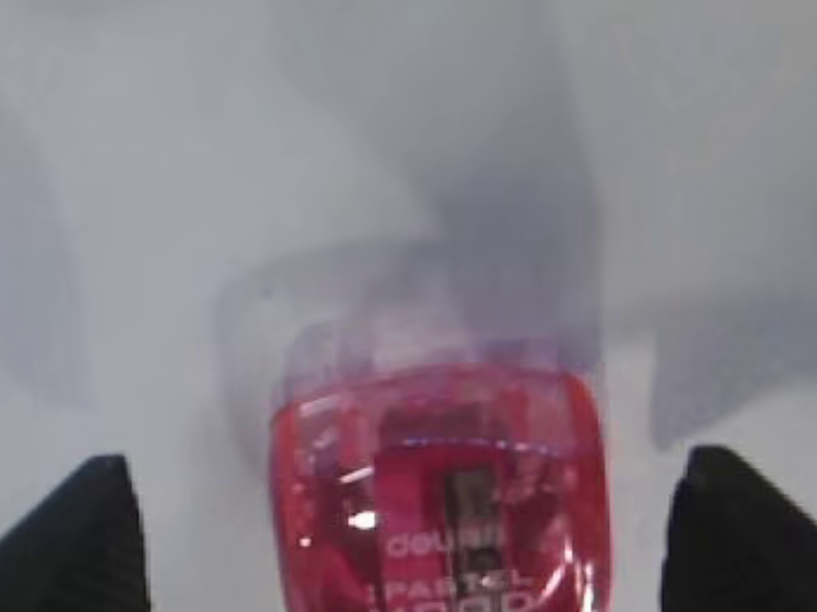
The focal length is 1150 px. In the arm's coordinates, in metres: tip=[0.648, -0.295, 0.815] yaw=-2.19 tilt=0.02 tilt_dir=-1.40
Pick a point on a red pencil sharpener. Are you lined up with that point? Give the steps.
Red pencil sharpener: pixel (436, 488)
Going straight down, the gripper lands at: (400, 477)
Gap right in the image: about 0.003 m
Gap up in the image: about -0.001 m
Image right, in the arm's axes = (cos(yaw), sin(yaw)) = (cos(-2.19), sin(-2.19)) = (-0.580, -0.814)
Image up, in the arm's axes = (-sin(yaw), cos(yaw)) = (0.814, -0.580)
Move = gap right * image right + gap up * image up = 0.003 * (-0.580, -0.814) + (-0.001) * (0.814, -0.580) = (-0.003, -0.002) m
Target = tip + move = (0.648, -0.295) + (-0.003, -0.002) = (0.645, -0.297) m
Distance to move = sqrt((-0.003)^2 + (-0.002)^2) = 0.004 m
Lined up (within 0.02 m)? 0.004 < 0.02, so yes
